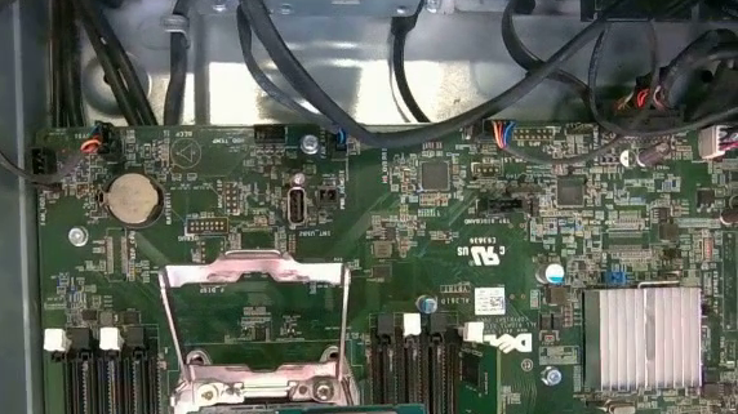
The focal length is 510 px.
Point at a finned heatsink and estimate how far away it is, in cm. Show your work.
Position in the image: (641, 329)
Opposite edges: (586, 340), (700, 338)
Size in the image = √((700 − 586)² + (340 − 338)²) = 114 px
Actual size ≈ 4.8 cm
Distance = focal length × actual size ÷ size in the image = 510 × 4.8 ÷ 114 = 21.5 cm
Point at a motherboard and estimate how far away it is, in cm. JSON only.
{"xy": [550, 306], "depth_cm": 21.6}
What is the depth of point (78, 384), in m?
0.204
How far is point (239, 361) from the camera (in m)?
0.210
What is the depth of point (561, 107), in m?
0.228
